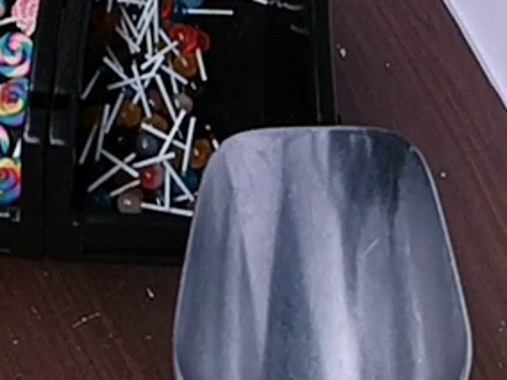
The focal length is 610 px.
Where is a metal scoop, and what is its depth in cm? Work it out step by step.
Position in the image: (320, 348)
Opposite edges: (175, 363), (470, 363)
Apparent size = 470 − 175 = 295 px
Real size ≈ 5.4 cm
Depth = focal length × real size / apparent size = 610 × 5.4 / 295 = 11.2 cm
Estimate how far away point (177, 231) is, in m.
0.27
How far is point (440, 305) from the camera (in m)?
0.12
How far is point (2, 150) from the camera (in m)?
0.27
